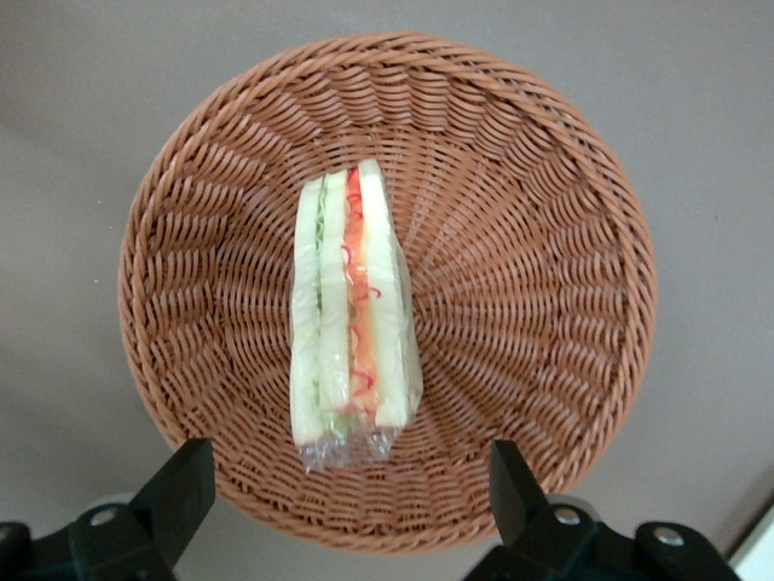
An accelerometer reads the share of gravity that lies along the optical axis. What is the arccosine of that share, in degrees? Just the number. 12
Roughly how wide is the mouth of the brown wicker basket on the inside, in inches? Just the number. 11
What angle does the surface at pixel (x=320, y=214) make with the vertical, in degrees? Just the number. 41
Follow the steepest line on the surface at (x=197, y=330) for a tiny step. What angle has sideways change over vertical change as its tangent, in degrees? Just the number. 29
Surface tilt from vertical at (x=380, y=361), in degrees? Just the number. 49
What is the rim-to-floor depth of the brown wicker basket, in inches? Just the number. 2
